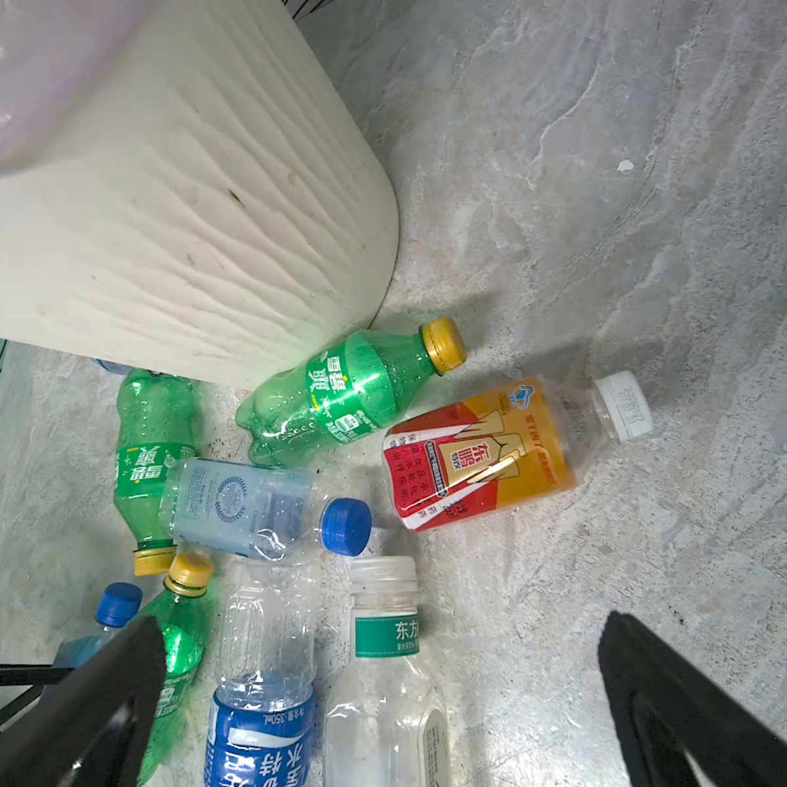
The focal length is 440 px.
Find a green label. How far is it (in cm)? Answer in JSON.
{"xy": [385, 637], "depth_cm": 24.3}
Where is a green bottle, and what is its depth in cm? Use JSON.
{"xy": [346, 395], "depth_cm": 26.5}
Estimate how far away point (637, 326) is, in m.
0.249
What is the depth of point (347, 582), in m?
0.306
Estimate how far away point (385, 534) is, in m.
0.299
